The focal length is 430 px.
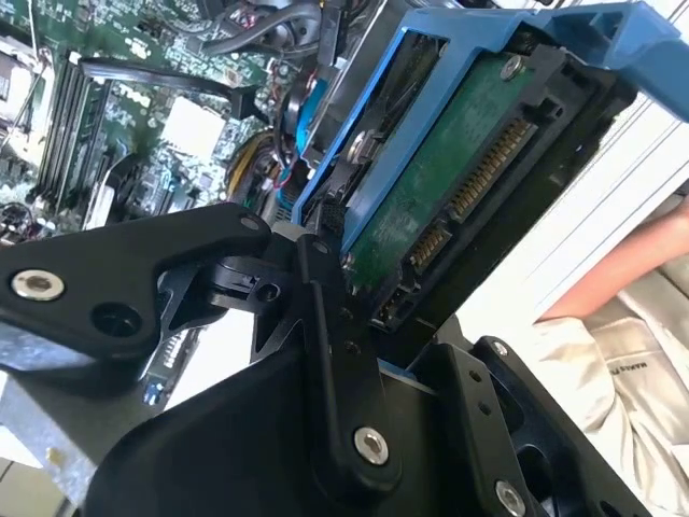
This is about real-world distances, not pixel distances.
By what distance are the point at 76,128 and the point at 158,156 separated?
0.227 ft

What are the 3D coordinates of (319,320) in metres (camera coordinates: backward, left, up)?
(-0.084, 0.005, -0.012)

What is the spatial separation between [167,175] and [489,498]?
402mm

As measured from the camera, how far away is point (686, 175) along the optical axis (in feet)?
1.41

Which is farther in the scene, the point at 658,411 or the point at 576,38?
the point at 658,411

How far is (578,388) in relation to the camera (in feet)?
1.73

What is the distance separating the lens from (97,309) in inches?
2.54

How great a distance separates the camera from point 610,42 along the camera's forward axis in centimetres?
8.1

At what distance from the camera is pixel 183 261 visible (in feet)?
0.28

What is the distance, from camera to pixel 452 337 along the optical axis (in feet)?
0.37

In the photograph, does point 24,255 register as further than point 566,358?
No

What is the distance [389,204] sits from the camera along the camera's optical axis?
0.12 metres

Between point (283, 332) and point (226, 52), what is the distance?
0.15 meters

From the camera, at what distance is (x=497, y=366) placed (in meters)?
0.11

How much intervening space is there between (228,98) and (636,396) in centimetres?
59.4

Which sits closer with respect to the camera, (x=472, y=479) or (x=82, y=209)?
(x=472, y=479)

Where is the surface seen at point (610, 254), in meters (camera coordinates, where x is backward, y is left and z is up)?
(-0.538, -0.341, 0.004)

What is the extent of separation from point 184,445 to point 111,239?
41 mm

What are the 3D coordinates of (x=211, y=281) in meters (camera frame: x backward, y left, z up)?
(-0.099, 0.031, -0.006)

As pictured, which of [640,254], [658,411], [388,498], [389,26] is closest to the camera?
[388,498]

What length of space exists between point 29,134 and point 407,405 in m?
0.44

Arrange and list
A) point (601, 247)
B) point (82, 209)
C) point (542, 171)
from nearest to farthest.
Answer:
1. point (542, 171)
2. point (82, 209)
3. point (601, 247)

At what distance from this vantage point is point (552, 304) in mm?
518
